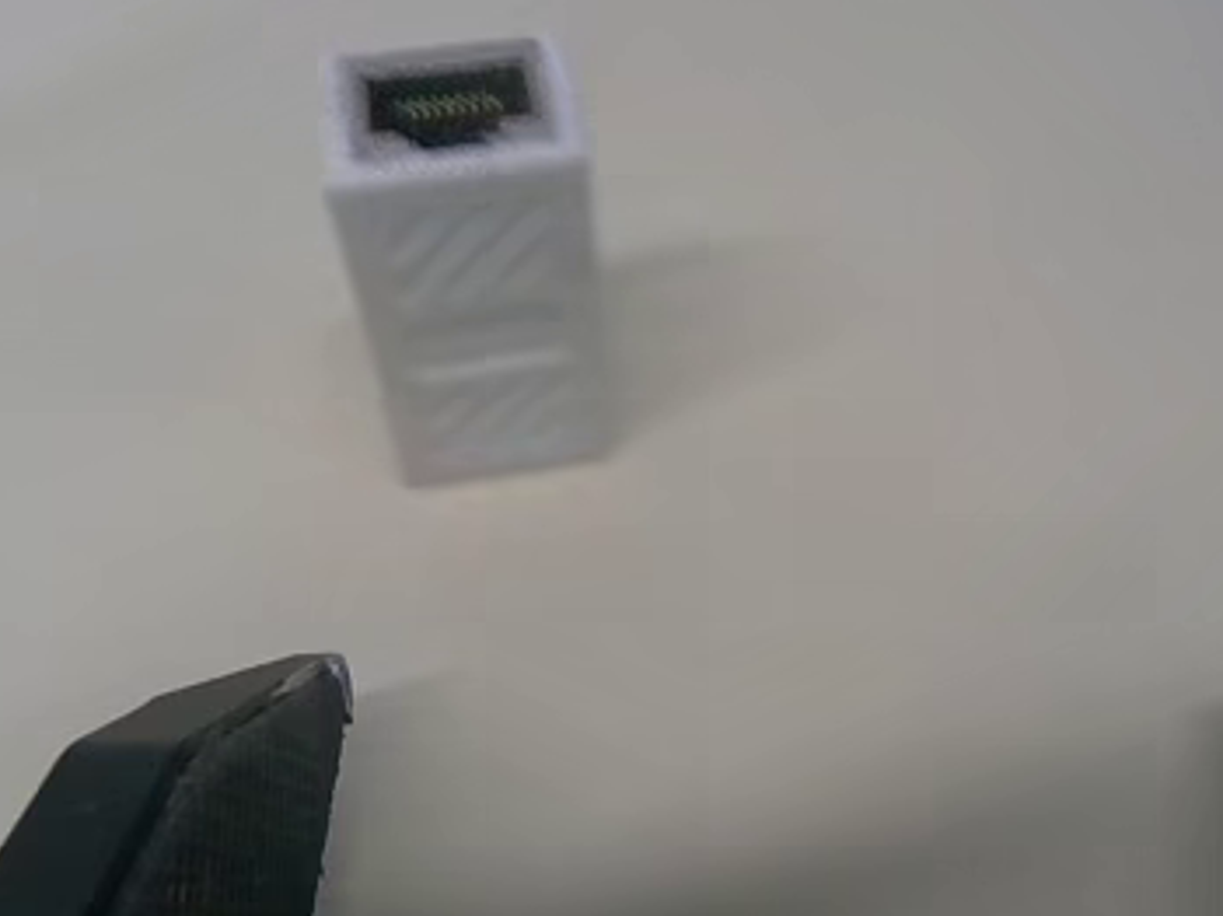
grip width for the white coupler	1.8 cm
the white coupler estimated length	3.4 cm
